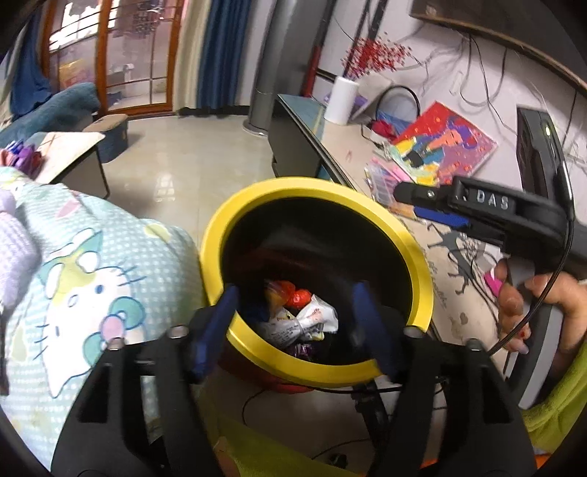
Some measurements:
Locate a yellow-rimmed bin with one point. (422,264)
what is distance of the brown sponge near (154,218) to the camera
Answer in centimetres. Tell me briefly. I can't see the brown sponge here.
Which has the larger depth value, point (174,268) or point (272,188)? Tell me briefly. Point (272,188) is further.
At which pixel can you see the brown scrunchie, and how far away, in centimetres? I can't find the brown scrunchie in this picture.
